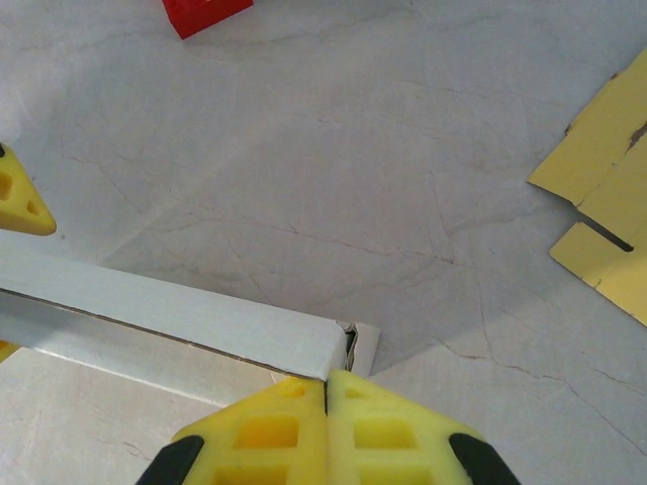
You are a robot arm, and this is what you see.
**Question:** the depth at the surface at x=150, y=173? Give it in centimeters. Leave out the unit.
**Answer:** 28.6

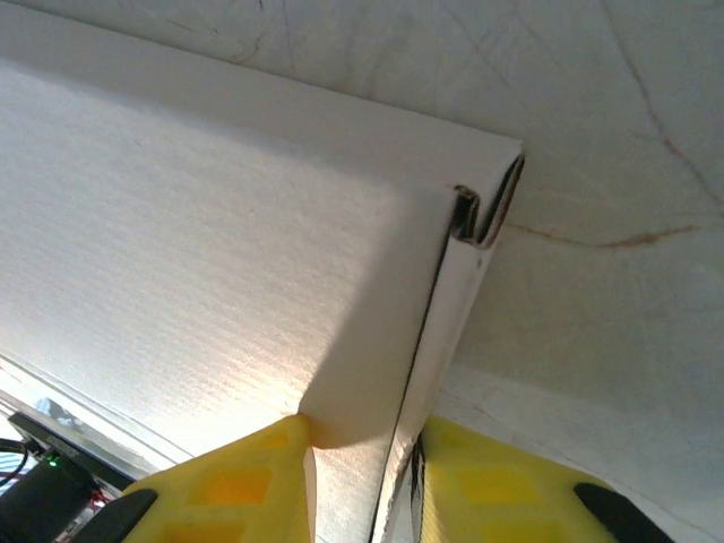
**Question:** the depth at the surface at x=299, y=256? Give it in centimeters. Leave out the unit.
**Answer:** 7.5

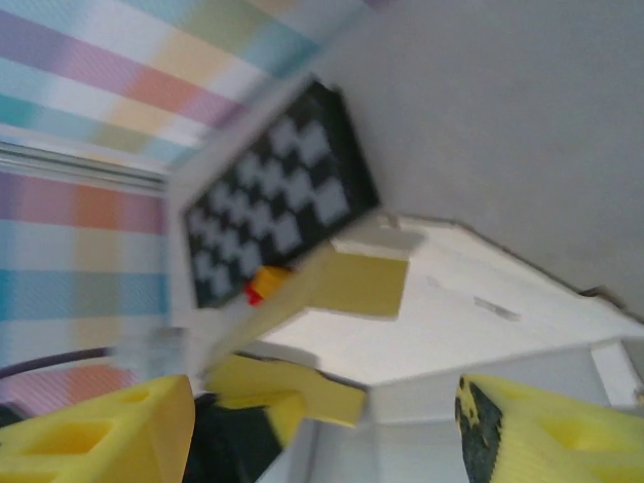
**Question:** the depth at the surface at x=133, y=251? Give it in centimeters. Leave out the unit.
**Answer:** 83.0

